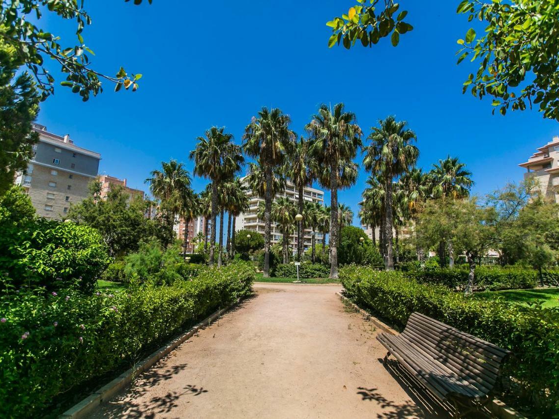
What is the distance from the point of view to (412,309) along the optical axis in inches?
259

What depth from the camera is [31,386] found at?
277 cm

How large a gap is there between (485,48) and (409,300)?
509 centimetres

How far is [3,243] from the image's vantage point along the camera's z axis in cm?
893

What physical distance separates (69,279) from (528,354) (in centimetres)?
1168

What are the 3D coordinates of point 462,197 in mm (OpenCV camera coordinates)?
(17614, -1184, 28039)

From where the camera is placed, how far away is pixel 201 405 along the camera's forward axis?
377cm

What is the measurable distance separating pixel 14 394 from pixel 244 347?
168 inches

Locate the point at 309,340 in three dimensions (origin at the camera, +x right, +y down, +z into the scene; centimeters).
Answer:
(71, 310, 689)

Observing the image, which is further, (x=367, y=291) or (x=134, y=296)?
(x=367, y=291)

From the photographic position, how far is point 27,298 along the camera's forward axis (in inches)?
140

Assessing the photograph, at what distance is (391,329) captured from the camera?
7.44 meters

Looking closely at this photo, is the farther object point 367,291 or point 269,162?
point 269,162

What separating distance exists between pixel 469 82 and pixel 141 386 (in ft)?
20.1

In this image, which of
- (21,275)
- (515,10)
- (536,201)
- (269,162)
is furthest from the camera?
(269,162)

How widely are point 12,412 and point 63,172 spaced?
6429cm

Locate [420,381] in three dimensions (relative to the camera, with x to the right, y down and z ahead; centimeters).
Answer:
(180, 220, 371)

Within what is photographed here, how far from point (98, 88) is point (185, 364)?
4616 millimetres

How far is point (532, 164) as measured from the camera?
4390 centimetres

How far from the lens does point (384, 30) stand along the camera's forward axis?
2578 millimetres

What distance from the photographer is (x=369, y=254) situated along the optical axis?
1176 inches

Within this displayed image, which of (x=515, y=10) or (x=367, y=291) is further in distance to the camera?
(x=367, y=291)

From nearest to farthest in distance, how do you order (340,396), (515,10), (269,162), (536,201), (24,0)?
(24,0) < (515,10) < (340,396) < (536,201) < (269,162)
